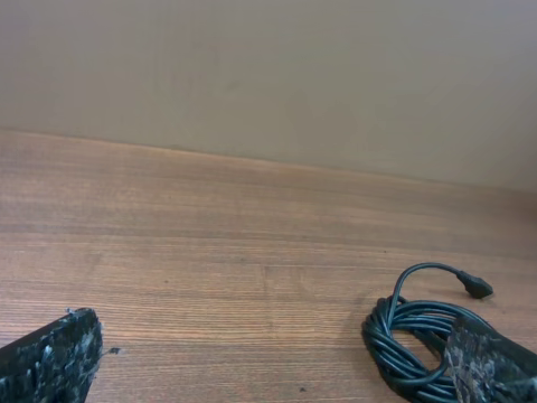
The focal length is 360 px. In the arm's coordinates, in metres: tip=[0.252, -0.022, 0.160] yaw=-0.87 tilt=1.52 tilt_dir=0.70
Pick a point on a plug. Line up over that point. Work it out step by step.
Plug: pixel (478, 289)
Where the gripper would land: below the image
Gap right in the image ~ 0.254 m
Gap up in the image ~ 0.239 m
Image right, in the arm's axes = (cos(yaw), sin(yaw)) = (cos(-0.87), sin(-0.87)) = (0.645, -0.764)
Image up, in the arm's axes = (-sin(yaw), cos(yaw)) = (0.764, 0.645)
Move = gap right * image right + gap up * image up = 0.254 * (0.645, -0.764) + 0.239 * (0.764, 0.645) = (0.346, -0.040) m
Goal = tip + move = (0.252, -0.022) + (0.346, -0.040) = (0.598, -0.062) m
Distance to move = sqrt(0.346**2 + (-0.040)**2) = 0.348 m
Lined up to begin with (within 0.02 m)? 0.348 >= 0.02, so no
